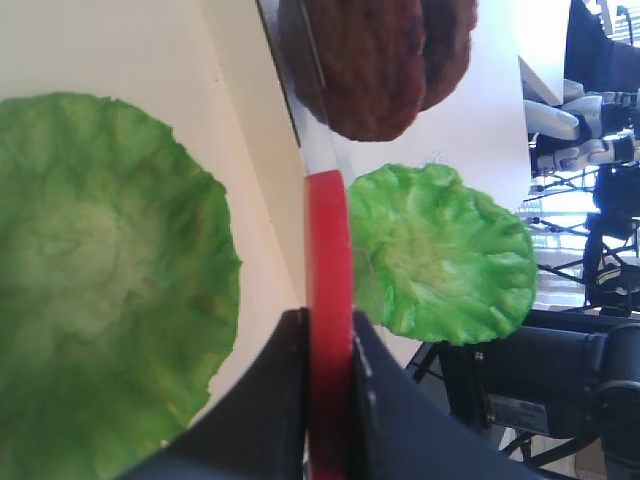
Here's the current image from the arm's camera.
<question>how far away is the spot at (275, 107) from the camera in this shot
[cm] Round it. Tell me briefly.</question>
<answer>In camera coordinates, the spot at (275, 107) has a depth of 22 centimeters.</answer>
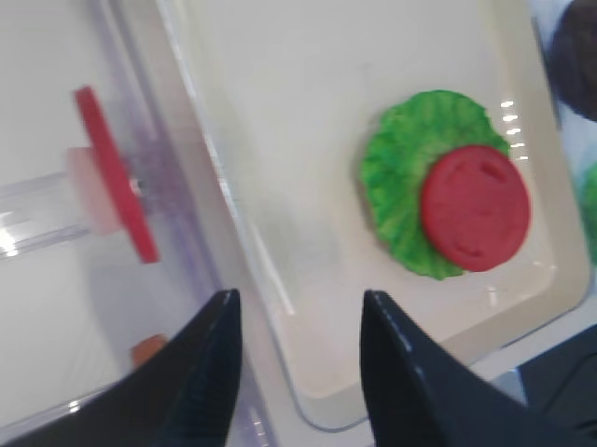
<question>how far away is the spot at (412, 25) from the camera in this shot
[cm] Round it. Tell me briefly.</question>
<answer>In camera coordinates, the spot at (412, 25) has a depth of 31 centimeters.</answer>
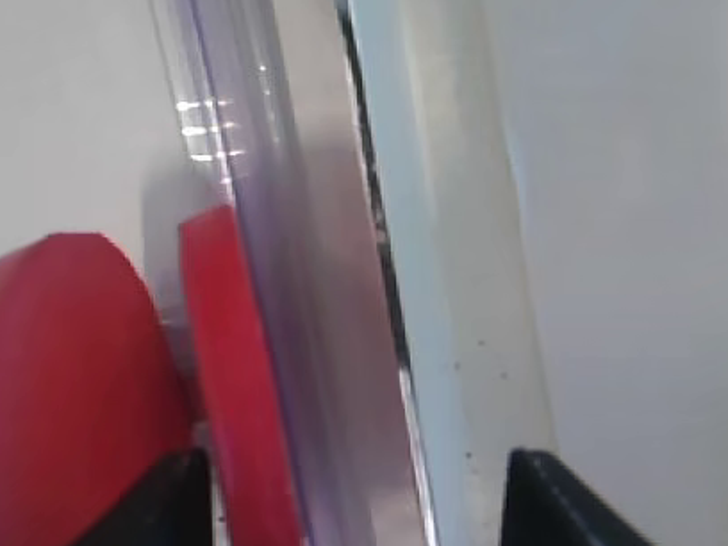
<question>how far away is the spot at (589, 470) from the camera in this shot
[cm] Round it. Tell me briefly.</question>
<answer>In camera coordinates, the spot at (589, 470) has a depth of 18 centimeters.</answer>
